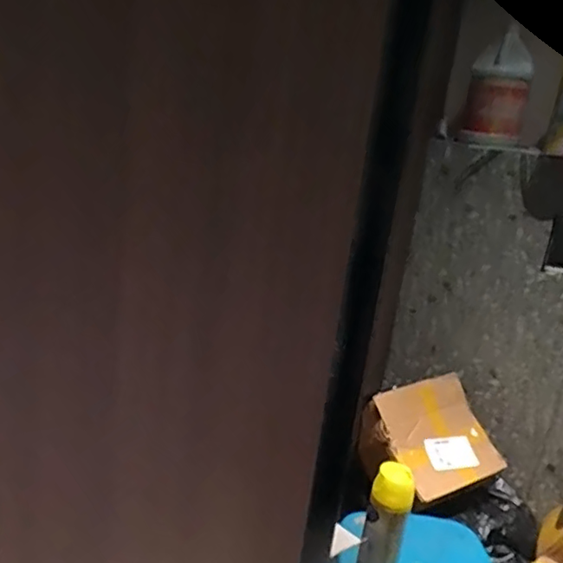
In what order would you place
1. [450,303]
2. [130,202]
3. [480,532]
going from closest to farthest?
[130,202] < [480,532] < [450,303]

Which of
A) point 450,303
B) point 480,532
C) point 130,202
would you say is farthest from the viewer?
point 450,303

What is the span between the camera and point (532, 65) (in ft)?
4.274

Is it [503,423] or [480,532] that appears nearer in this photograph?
[480,532]

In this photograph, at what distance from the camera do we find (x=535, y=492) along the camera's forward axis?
4.662 feet

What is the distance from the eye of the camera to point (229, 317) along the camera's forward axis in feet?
1.403

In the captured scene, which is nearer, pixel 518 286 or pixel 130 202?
pixel 130 202

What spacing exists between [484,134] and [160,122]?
1.094m

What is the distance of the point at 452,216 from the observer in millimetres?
1354

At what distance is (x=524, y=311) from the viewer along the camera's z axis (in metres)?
1.342

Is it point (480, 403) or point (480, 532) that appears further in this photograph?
point (480, 403)

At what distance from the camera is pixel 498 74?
1.288 metres

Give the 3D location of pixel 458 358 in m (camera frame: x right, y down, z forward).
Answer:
(0.455, 0.197, 1.435)

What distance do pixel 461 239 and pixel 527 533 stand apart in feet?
2.320

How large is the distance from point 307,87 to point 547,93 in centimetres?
119.2

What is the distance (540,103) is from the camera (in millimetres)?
1344

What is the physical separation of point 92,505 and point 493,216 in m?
1.094

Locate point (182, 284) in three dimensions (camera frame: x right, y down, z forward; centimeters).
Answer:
(-7.2, 0.2, 40.4)

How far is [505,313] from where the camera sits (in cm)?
135.9

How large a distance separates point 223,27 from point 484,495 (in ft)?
4.584

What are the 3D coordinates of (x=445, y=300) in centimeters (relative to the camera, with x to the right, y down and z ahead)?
(41.4, 4.7, 140.7)

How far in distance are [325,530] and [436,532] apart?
761mm

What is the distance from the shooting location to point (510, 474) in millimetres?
1447
